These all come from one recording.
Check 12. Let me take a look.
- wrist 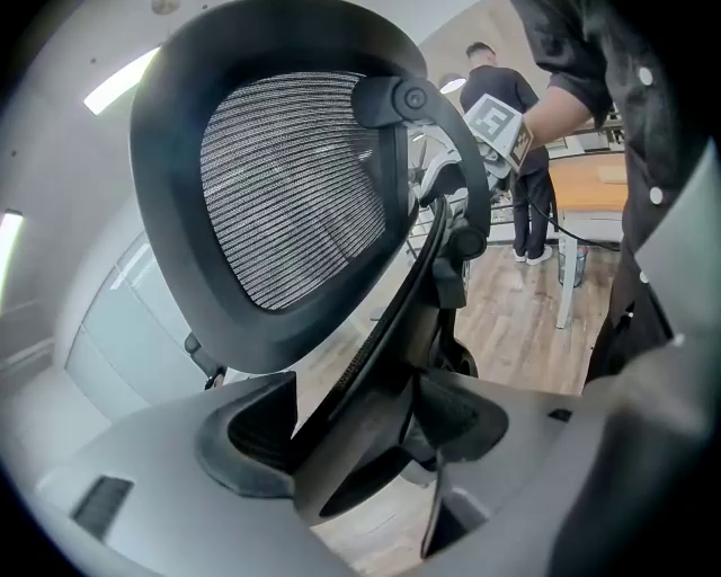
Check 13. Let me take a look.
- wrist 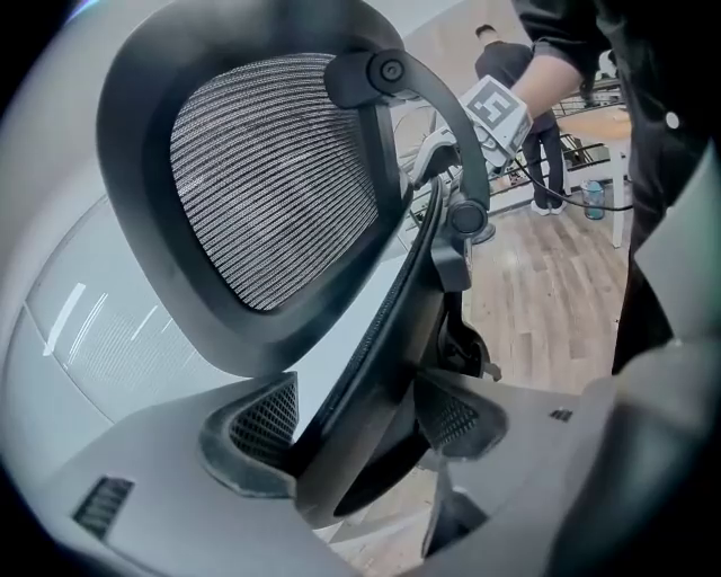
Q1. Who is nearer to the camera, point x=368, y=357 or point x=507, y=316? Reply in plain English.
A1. That's point x=368, y=357.

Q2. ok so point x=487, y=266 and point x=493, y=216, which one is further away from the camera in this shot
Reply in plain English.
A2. Point x=493, y=216 lies farther out.

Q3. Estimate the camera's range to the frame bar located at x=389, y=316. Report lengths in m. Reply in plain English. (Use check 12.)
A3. Maybe 0.105 metres.

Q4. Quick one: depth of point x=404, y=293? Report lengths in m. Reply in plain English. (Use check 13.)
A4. Close to 0.109 metres.

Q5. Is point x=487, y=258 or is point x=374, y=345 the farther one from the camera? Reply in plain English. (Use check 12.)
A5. Farther: point x=487, y=258

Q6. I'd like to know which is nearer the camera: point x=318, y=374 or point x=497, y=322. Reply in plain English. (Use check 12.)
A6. That's point x=497, y=322.

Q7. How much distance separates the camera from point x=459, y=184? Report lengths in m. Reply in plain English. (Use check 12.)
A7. I'd say 0.259 metres.

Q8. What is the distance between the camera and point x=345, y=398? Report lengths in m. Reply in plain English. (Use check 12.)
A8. Point x=345, y=398 sits about 0.080 metres away.

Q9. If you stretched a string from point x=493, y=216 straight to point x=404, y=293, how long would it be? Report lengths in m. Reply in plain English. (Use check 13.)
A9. I get 2.169 metres.

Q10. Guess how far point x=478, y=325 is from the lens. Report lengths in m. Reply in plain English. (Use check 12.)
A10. The depth is 1.012 metres.

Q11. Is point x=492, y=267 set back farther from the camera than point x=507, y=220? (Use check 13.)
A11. no

